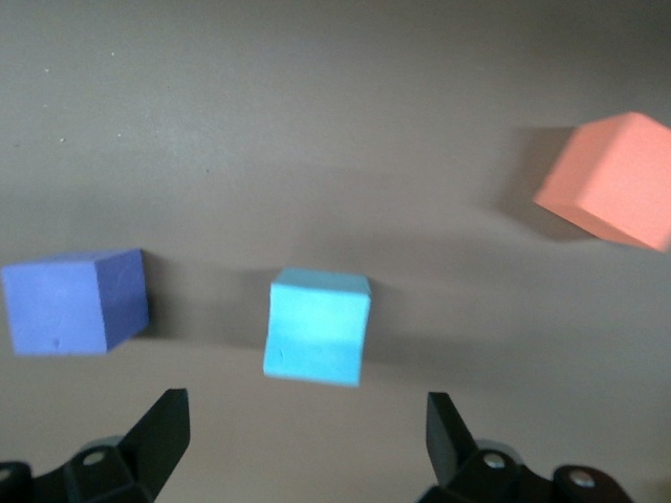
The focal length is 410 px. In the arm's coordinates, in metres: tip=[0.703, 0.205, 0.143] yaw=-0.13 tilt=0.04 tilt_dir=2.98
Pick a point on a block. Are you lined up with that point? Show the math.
Block: at (317, 326)
Spot straight below the gripper: (326, 330)
Gap right in the picture: about -0.005 m
Gap up in the picture: about 0.003 m
Picture right, in the arm's axes = (cos(yaw), sin(yaw)) = (cos(-0.13), sin(-0.13)) = (0.992, -0.130)
Picture up, in the arm's axes = (-sin(yaw), cos(yaw)) = (0.130, 0.992)
Move = gap right * picture right + gap up * picture up = -0.005 * (0.992, -0.130) + 0.003 * (0.130, 0.992) = (-0.005, 0.004) m
New position = tip + move = (0.703, 0.205) + (-0.005, 0.004) = (0.698, 0.209) m
Distance to move = sqrt((-0.005)^2 + 0.004^2) = 0.006 m
Lined up (within 0.02 m)? 0.006 < 0.02, so yes
